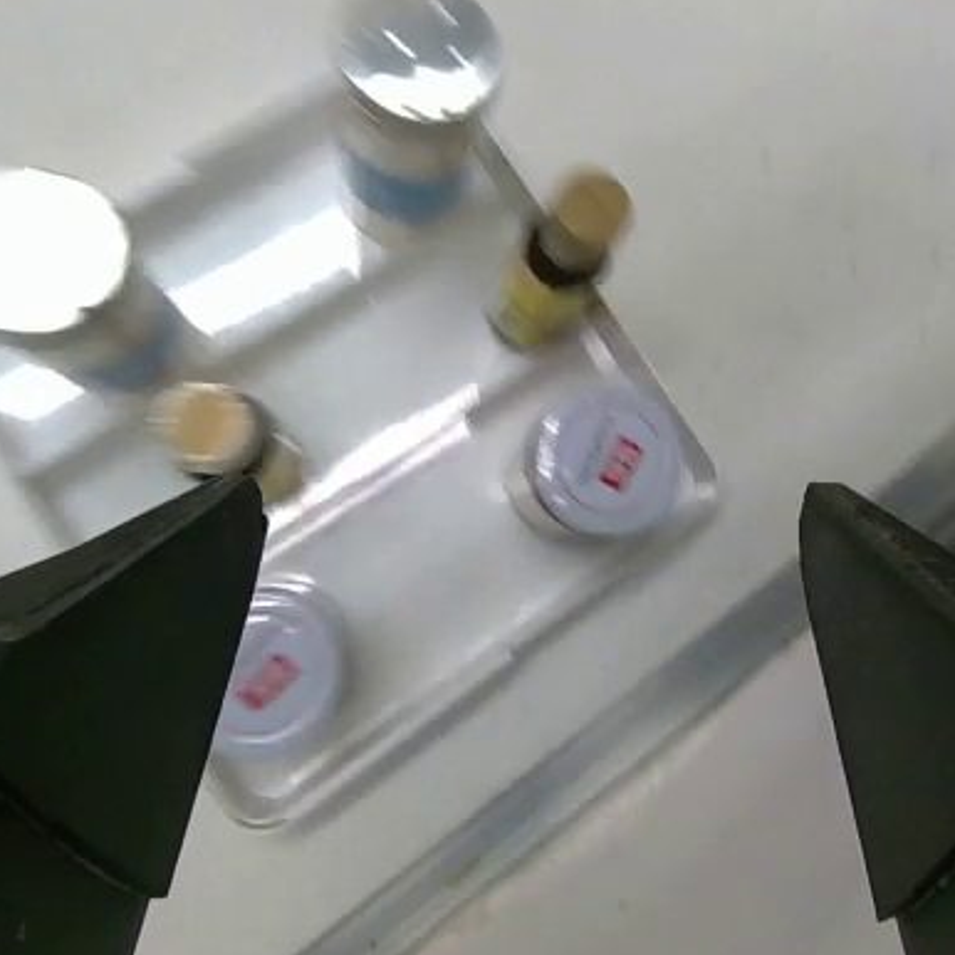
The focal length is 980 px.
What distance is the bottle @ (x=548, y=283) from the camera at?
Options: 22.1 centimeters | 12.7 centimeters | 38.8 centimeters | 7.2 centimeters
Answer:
38.8 centimeters
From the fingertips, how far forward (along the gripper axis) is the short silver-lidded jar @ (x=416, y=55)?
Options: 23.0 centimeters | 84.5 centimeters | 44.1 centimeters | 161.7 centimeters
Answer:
23.0 centimeters
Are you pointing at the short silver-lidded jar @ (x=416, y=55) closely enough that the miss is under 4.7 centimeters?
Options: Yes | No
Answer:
No
